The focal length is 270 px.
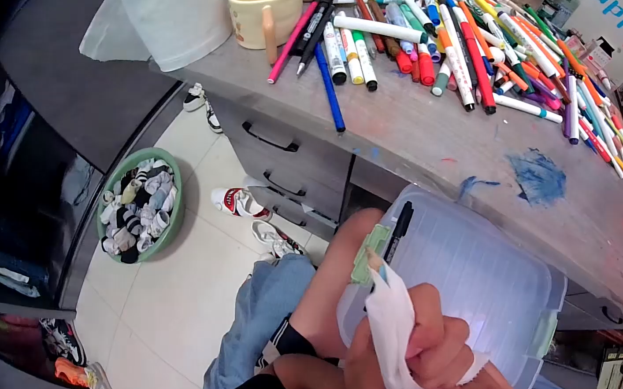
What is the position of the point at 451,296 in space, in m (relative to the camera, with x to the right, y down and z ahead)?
(0.161, 0.120, 0.271)

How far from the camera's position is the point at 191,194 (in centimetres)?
109.9

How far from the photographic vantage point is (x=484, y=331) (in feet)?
0.825

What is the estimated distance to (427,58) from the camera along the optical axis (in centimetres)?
28.0

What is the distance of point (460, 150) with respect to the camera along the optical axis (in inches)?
9.59

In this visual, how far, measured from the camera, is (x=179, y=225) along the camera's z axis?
1085 mm

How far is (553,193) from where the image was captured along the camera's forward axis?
223 mm

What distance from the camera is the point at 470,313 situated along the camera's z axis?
261 millimetres

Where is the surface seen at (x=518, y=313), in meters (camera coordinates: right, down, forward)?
(0.270, 0.158, 0.257)

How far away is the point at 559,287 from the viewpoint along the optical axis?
0.257 meters

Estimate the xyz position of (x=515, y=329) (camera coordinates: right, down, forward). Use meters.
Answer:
(0.262, 0.177, 0.248)

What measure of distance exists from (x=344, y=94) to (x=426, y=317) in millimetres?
230

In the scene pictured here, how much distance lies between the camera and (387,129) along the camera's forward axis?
25.2cm

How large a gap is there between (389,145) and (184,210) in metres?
1.051
